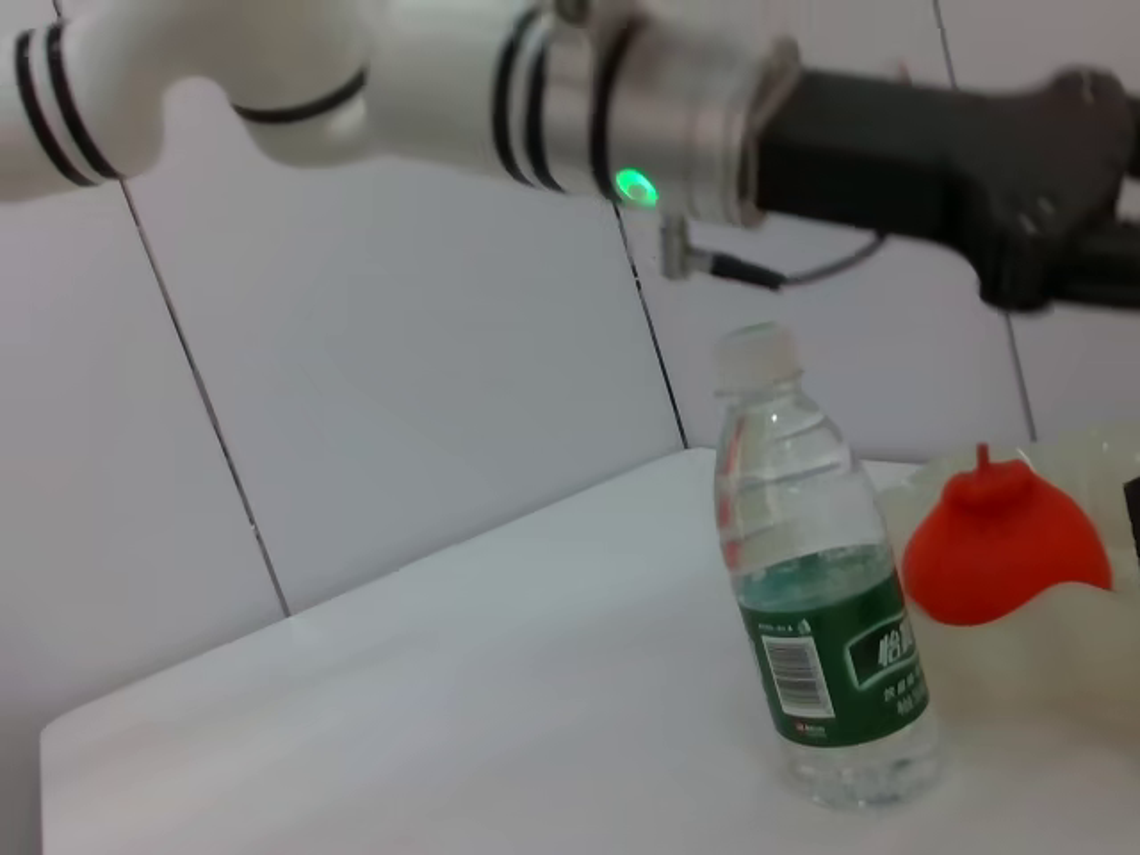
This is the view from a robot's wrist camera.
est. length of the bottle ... 7 inches
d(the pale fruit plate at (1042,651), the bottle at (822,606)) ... 4 inches
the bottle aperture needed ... 2 inches
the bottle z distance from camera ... 15 inches
